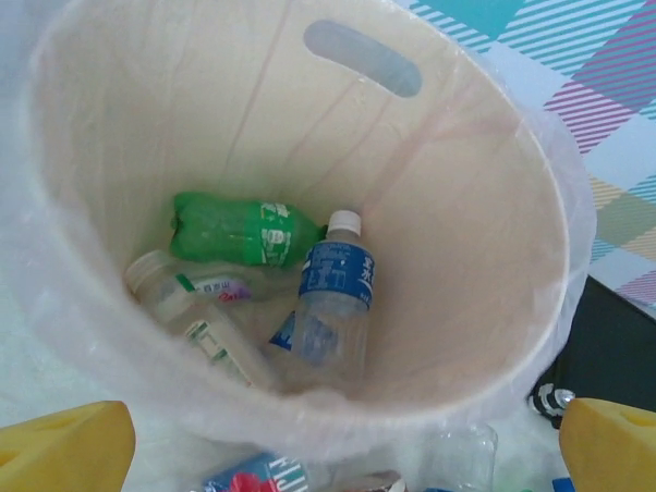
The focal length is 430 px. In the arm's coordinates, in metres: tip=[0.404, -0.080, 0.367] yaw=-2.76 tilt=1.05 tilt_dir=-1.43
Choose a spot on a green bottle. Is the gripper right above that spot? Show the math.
Green bottle: at (245, 231)
Spot straight below the gripper: (276, 456)
Offset right in the picture ≈ 0.001 m
Offset up in the picture ≈ 0.198 m
Picture right, in the arm's axes = (cos(yaw), sin(yaw)) = (cos(-2.76), sin(-2.76)) = (-0.928, -0.372)
Picture up, in the arm's axes = (-sin(yaw), cos(yaw)) = (0.372, -0.928)
Move = offset right × picture right + offset up × picture up = 0.001 × (-0.928, -0.372) + 0.198 × (0.372, -0.928) = (0.073, -0.184) m
Target = tip + move = (0.404, -0.080) + (0.073, -0.184) = (0.477, -0.264) m
Distance to move = √(0.073² + (-0.184)²) = 0.198 m
Lined up (within 0.02 m)? 0.198 ≥ 0.02, so no
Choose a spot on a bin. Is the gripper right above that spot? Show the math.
Bin: at (469, 218)
Spot straight below the gripper: (276, 456)
Offset right in the picture ≈ 0.141 m
Offset up in the picture ≈ 0.169 m
Picture right, in the arm's axes = (cos(yaw), sin(yaw)) = (cos(-2.76), sin(-2.76)) = (-0.928, -0.372)
Picture up, in the arm's axes = (-sin(yaw), cos(yaw)) = (0.372, -0.928)
Move = offset right × picture right + offset up × picture up = 0.141 × (-0.928, -0.372) + 0.169 × (0.372, -0.928) = (-0.068, -0.209) m
Target = tip + move = (0.404, -0.080) + (-0.068, -0.209) = (0.336, -0.289) m
Distance to move = √((-0.068)² + (-0.209)²) = 0.220 m
Lined up (within 0.02 m)? 0.220 ≥ 0.02, so no
